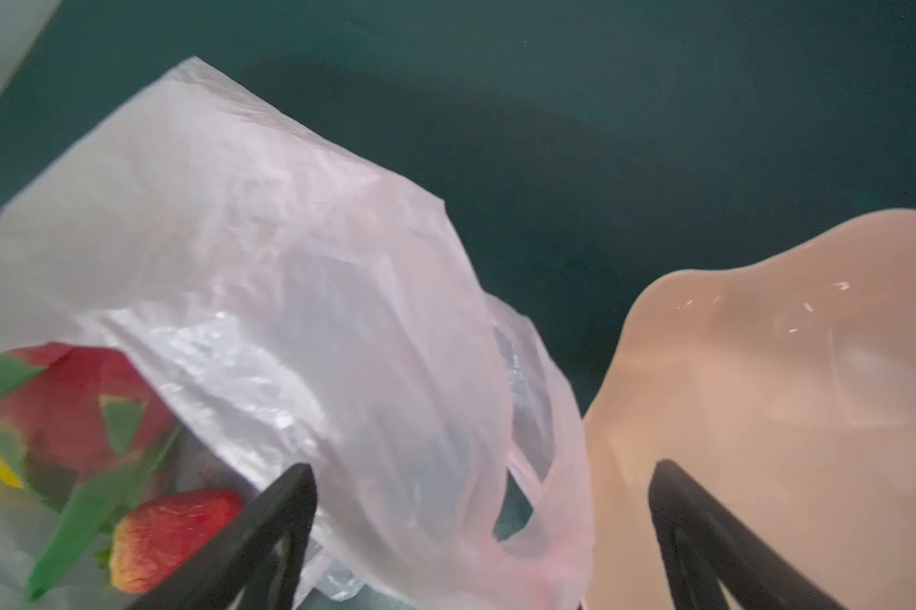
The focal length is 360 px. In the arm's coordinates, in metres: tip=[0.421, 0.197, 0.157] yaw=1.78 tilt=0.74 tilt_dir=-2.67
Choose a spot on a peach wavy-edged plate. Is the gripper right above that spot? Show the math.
Peach wavy-edged plate: at (794, 372)
Spot straight below the gripper: (523, 420)
Gap right in the image ~ 0.143 m
Gap up in the image ~ 0.026 m
Image right, in the arm's axes = (cos(yaw), sin(yaw)) = (cos(1.78), sin(1.78)) = (-0.208, 0.978)
Image up, in the arm's axes = (-sin(yaw), cos(yaw)) = (-0.978, -0.208)
Move = gap right * image right + gap up * image up = 0.143 * (-0.208, 0.978) + 0.026 * (-0.978, -0.208) = (-0.055, 0.134) m
Goal = tip + move = (0.421, 0.197) + (-0.055, 0.134) = (0.366, 0.331) m
Length of the move = sqrt((-0.055)**2 + 0.134**2) = 0.145 m
Lined up (within 0.02 m)? 0.145 >= 0.02, so no
